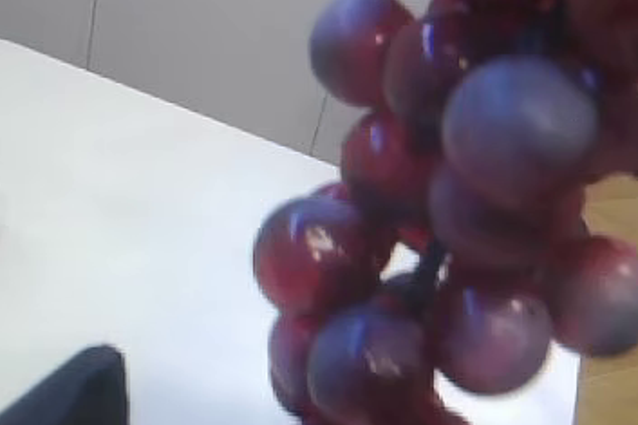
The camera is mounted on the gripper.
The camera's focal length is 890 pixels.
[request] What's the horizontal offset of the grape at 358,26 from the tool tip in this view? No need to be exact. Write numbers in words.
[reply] Left: five millimetres.
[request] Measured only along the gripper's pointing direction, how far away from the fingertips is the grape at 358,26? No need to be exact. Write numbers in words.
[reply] Twenty-four millimetres.
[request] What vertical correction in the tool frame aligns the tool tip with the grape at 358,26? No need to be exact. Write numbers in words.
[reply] Up: forty-six millimetres.
